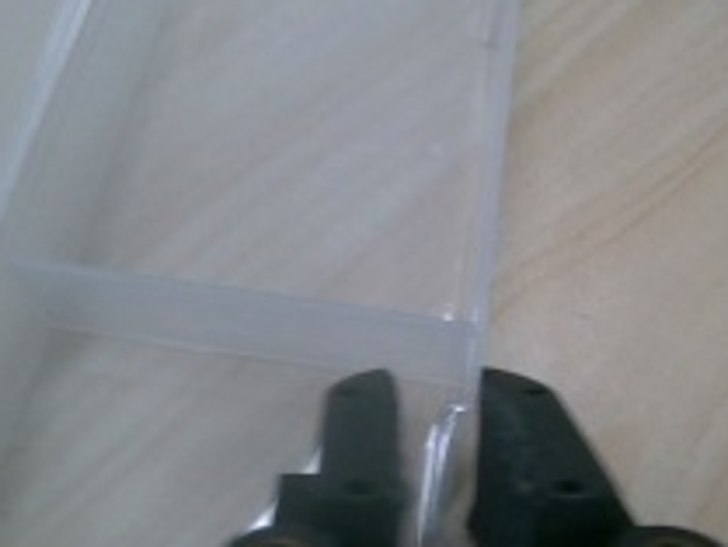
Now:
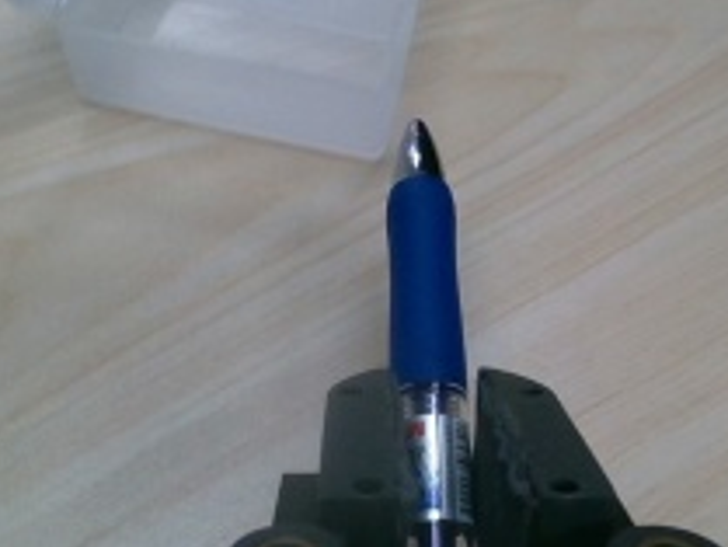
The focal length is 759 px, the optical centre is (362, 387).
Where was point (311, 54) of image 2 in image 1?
out of view
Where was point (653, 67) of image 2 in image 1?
hidden
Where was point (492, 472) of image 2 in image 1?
on the gripper
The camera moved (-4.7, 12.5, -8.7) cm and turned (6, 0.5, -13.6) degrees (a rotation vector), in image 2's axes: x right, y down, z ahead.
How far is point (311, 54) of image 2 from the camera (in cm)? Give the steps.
Same point in image 1: out of view, so can't triangulate
Estimated depth ~ 18.4 cm
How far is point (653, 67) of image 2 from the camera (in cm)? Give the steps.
Same point in image 1: hidden, so can't triangulate
Estimated depth ~ 19.8 cm
